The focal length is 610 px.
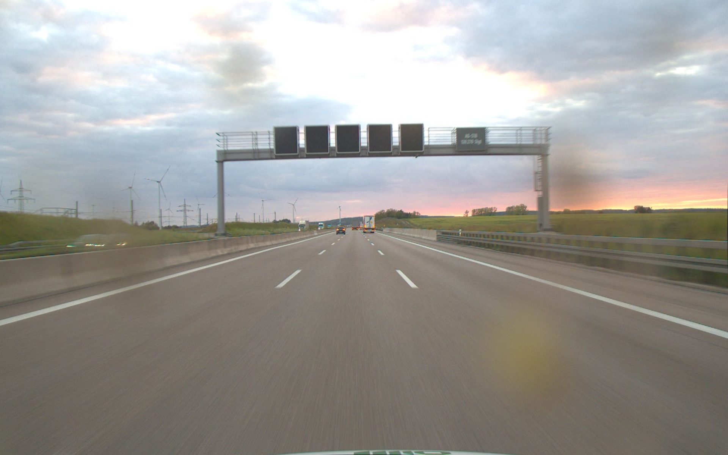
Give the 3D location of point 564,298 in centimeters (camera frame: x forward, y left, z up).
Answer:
(1411, -448, -165)

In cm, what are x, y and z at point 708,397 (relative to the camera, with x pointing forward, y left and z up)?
(585, -323, -158)

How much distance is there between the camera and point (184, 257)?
24.6 meters

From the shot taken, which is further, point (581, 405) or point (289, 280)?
point (289, 280)

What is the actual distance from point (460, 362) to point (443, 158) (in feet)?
98.5

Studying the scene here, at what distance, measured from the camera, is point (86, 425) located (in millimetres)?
4947

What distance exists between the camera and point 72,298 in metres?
14.1

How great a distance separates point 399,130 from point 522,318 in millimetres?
25813

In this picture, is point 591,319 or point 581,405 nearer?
point 581,405

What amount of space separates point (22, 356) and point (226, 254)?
24.7 metres

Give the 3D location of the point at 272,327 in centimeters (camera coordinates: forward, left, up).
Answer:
(1000, 159, -161)

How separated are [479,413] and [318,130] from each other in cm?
3176

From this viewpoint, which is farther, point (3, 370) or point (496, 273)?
point (496, 273)

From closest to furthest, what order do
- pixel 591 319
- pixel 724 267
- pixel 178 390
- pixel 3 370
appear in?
pixel 178 390
pixel 3 370
pixel 591 319
pixel 724 267

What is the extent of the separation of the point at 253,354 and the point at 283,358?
484mm

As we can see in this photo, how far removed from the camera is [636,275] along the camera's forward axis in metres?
19.7

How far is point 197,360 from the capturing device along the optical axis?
7.46 m

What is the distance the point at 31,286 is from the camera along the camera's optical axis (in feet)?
42.5

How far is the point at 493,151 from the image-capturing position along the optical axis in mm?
36760

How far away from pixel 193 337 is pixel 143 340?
27.5 inches

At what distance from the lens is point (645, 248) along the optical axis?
871 inches

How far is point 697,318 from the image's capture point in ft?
36.0

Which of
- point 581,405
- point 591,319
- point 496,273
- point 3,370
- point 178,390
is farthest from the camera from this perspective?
point 496,273
